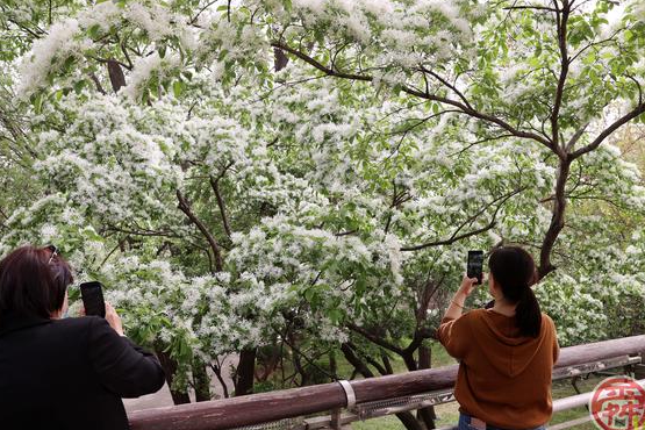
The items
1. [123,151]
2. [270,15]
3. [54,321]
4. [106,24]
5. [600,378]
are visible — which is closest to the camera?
[54,321]

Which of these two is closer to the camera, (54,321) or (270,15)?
(54,321)

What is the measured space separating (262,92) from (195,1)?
3323 mm

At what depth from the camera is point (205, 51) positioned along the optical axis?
278 centimetres

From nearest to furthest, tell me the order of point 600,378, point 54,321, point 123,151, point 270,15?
1. point 54,321
2. point 270,15
3. point 123,151
4. point 600,378

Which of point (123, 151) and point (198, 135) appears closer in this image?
point (123, 151)

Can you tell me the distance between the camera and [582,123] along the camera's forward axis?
4.22 meters

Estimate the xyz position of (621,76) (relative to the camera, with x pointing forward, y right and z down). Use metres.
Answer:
(3.95, 2.05, -0.96)

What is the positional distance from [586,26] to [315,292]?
234 centimetres

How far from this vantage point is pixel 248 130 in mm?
5708

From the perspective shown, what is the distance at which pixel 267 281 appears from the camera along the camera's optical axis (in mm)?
4247

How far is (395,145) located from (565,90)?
1.42 metres

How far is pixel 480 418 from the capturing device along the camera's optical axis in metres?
1.92

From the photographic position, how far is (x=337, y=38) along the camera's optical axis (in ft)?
10.6

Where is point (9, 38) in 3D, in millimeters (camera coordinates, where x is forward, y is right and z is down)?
(4644, -2588, -1457)

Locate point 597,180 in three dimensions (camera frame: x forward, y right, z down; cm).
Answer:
(589, 283, -35)

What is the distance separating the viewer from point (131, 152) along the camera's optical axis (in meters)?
4.42

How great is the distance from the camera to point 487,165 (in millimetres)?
5338

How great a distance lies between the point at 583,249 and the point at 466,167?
8.82 feet

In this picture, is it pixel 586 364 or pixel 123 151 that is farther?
pixel 123 151

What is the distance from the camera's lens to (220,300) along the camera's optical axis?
13.7 ft

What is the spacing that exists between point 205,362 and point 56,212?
5.20 ft

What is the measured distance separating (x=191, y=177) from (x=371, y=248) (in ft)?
7.99
